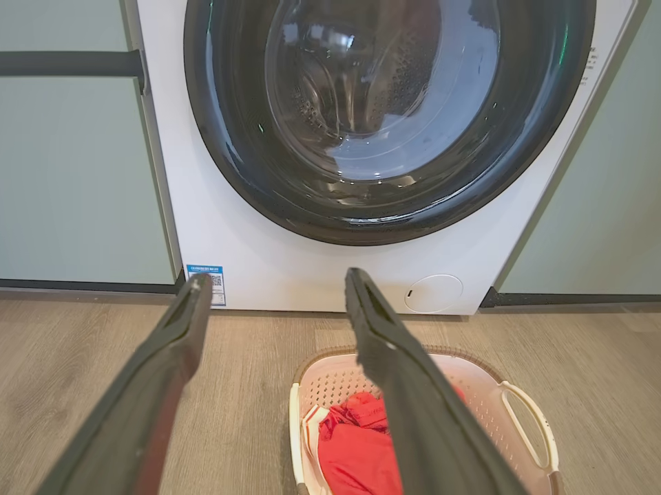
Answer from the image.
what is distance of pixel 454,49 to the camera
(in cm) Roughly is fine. 44cm
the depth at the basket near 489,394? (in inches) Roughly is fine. 20in
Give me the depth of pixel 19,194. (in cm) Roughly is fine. 48cm
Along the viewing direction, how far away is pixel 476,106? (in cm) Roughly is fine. 47cm
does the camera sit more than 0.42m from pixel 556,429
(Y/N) Y
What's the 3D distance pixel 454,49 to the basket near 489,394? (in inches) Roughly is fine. 18in
